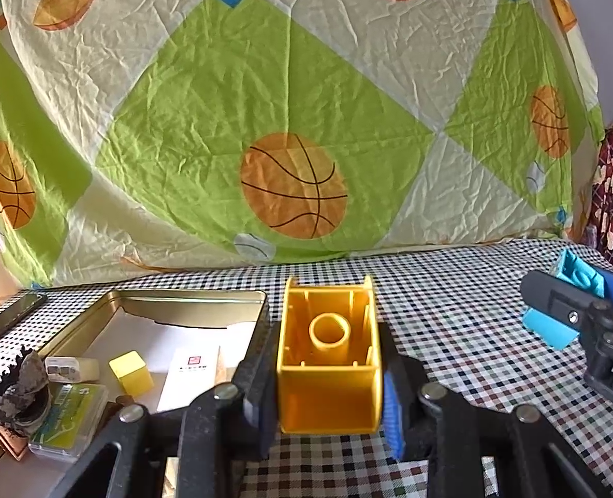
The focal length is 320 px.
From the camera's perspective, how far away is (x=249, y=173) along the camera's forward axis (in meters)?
0.44

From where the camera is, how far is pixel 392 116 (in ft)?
1.46

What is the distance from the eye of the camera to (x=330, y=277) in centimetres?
45.7

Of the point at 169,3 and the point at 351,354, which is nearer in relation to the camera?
the point at 351,354

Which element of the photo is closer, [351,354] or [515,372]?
[351,354]

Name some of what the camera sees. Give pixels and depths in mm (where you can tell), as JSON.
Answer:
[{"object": "small yellow cube", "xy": [131, 371], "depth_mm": 219}, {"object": "phone", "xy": [10, 317]}, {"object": "yellow hollow block", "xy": [326, 395], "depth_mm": 93}, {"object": "blue block", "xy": [577, 271], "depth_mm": 123}, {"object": "gold tin tray", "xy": [182, 296], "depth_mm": 321}, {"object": "checkered tablecloth", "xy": [468, 363], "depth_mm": 250}]

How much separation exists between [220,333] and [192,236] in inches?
8.13

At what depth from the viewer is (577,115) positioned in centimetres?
50.3

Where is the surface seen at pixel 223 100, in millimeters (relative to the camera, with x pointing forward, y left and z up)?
(398, 119, 206)

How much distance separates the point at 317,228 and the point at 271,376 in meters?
0.40

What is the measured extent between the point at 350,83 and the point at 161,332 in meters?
0.42

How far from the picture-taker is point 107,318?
12.10 inches

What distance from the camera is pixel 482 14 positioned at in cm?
40.6

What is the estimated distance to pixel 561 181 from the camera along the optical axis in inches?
20.05

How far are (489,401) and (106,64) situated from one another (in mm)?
615

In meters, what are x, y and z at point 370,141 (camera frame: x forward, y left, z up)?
(0.450, -0.094, 0.163)

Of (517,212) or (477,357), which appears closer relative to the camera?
(477,357)

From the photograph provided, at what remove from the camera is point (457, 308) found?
0.34 m
